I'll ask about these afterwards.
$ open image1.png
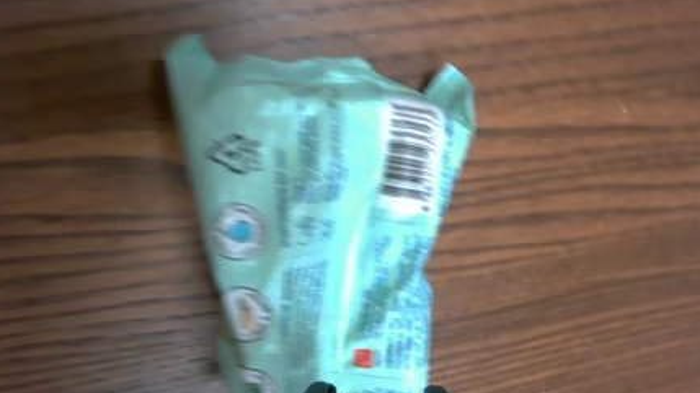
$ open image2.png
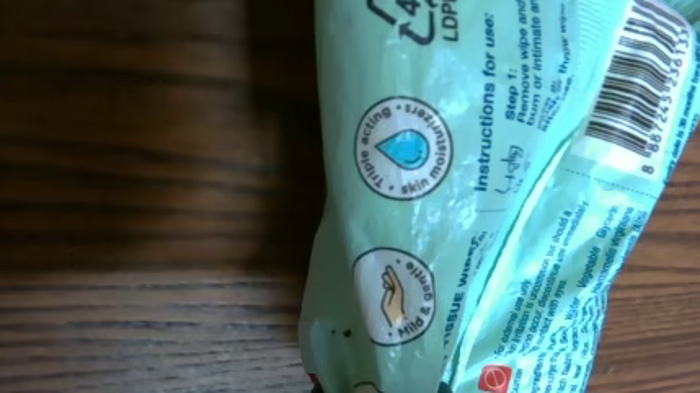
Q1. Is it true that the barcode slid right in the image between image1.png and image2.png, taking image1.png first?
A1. Yes

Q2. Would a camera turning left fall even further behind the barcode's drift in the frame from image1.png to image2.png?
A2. Yes

